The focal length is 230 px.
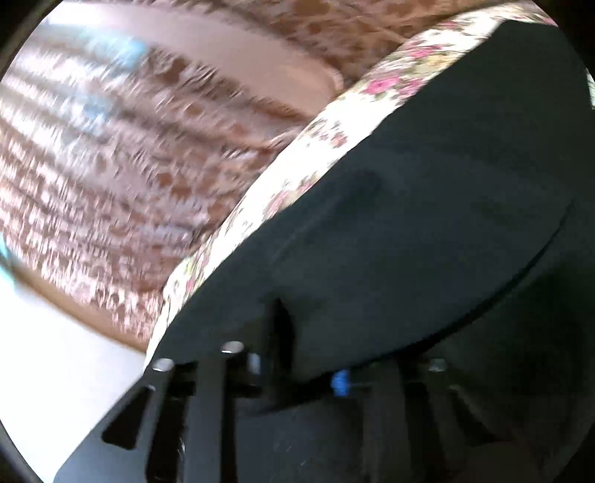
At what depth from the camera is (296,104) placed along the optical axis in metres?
0.360

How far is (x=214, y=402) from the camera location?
0.172ft

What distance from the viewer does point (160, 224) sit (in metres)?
0.520

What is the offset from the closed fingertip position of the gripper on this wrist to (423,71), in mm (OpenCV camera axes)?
(158, -260, 59)

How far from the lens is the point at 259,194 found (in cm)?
38.5

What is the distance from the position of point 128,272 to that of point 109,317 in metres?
0.290

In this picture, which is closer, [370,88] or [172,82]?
[370,88]

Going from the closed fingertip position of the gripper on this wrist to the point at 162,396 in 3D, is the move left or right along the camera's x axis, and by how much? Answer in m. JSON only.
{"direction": "left", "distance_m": 0.045}

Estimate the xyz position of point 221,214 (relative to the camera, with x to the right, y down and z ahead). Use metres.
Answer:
(-0.187, -0.086, 0.546)

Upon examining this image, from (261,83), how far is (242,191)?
0.266m

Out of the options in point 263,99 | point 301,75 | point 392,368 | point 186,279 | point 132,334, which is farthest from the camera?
point 132,334

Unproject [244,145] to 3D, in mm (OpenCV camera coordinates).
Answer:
(-108, -211, 427)

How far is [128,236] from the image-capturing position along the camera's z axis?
0.513m

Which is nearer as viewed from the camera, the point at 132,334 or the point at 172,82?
the point at 172,82

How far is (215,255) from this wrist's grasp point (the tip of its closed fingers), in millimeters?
341

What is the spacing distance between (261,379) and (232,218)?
41.9 centimetres

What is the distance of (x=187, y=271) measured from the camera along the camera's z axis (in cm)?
59.5

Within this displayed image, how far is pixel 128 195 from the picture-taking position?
0.431 meters

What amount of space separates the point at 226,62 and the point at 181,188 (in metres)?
0.301

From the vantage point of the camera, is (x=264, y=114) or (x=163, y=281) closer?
(x=264, y=114)

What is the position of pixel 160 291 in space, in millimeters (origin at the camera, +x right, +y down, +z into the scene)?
(-507, 161, 730)

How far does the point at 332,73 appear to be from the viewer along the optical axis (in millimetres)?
298

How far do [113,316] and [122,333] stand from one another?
0.352 feet

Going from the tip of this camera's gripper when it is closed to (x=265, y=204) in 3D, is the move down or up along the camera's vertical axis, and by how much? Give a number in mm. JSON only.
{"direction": "up", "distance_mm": 103}

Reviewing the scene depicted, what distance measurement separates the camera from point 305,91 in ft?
1.090

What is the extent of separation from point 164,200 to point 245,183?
20.4 cm

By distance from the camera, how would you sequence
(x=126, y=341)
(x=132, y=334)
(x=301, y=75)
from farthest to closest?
(x=126, y=341)
(x=132, y=334)
(x=301, y=75)
